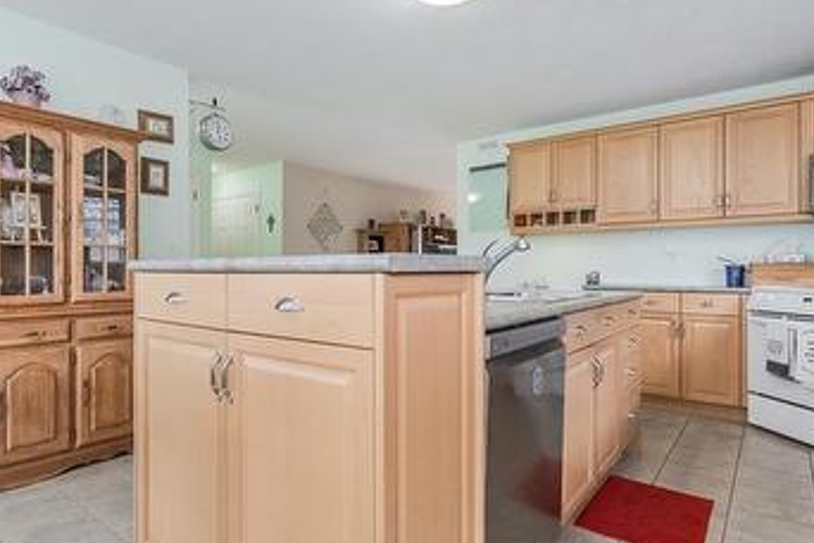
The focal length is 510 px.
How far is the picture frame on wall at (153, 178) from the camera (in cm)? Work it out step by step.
Endpoints: (155, 158), (155, 196)
Physical span ≈ 23.5 cm
Apparent span = 196 - 158 = 38 px
Depth = focal length · physical span / apparent span = 510 · 23.5 / 38 = 315.4 cm
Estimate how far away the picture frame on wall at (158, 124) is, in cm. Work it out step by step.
Endpoints: (137, 126), (175, 126)
Physical span ≈ 23.6 cm
Apparent span = 175 - 137 = 38 px
Depth = focal length · physical span / apparent span = 510 · 23.6 / 38 = 316.7 cm
